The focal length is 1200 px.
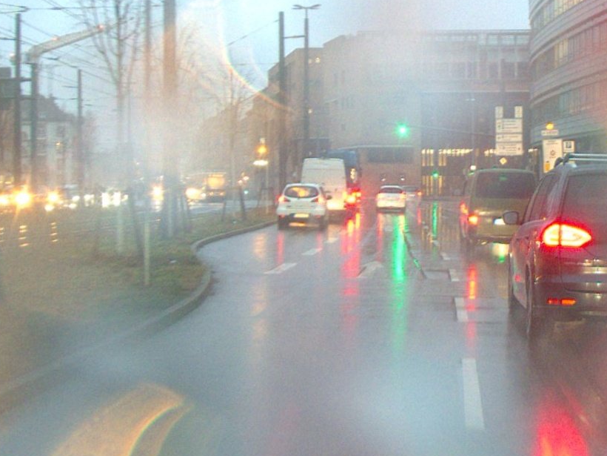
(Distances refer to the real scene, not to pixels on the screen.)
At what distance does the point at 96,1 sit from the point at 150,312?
391 inches

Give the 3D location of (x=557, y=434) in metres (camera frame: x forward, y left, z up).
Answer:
(10.65, -2.26, -1.74)

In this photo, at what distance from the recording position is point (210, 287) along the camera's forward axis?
15.9 m

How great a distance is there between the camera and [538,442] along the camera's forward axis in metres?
10.6

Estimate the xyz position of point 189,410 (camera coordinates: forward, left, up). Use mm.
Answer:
(7872, 738, -1123)

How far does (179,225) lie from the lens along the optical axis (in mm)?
30114

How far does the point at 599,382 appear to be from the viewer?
10.7m

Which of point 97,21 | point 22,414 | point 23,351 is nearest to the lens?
point 22,414

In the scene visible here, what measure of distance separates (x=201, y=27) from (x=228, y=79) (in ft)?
37.6

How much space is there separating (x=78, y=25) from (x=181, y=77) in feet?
39.4

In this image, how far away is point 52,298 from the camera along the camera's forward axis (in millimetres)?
14781

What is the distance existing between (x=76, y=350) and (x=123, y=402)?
173 cm

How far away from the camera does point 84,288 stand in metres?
16.2

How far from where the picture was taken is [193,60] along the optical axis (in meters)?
33.3

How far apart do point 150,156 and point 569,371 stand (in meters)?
6.86

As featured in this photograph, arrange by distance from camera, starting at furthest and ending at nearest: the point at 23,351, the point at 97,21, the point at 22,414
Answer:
the point at 97,21
the point at 23,351
the point at 22,414

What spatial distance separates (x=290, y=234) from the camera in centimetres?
4164

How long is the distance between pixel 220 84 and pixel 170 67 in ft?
45.9

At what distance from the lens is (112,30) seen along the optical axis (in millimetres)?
21123

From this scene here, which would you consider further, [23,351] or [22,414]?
[23,351]

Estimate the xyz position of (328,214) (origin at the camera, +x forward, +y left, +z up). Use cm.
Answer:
(4230, -87, 45)

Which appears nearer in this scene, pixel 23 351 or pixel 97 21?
pixel 23 351
